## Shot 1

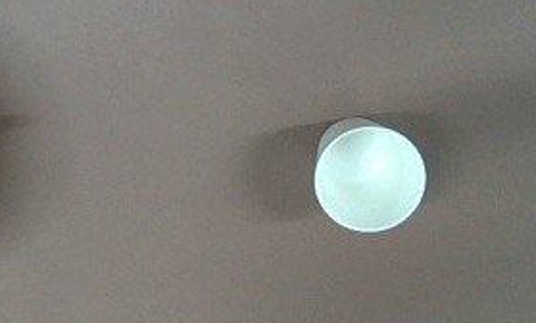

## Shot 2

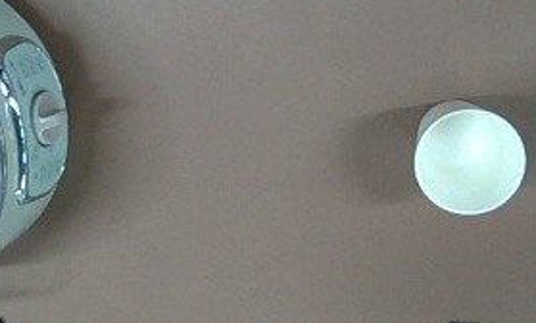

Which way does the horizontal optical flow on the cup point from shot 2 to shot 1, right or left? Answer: left
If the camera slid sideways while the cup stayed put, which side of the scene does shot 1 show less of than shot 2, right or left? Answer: left
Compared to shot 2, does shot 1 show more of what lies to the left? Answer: no
